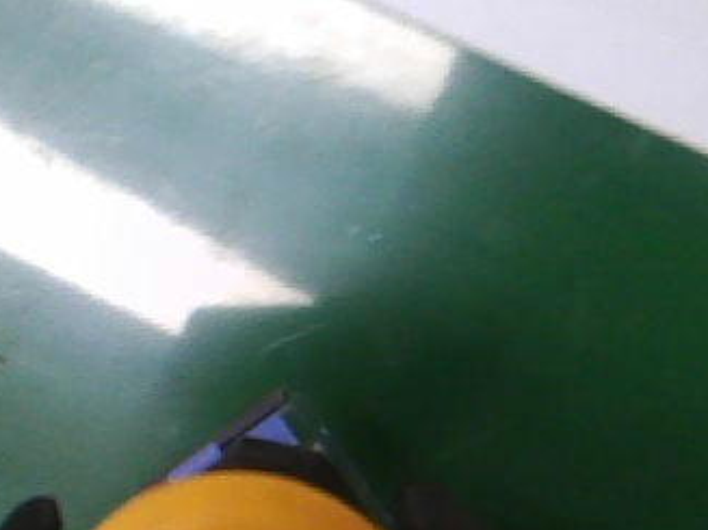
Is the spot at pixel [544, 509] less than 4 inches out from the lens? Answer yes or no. no
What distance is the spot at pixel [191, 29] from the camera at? 200 millimeters
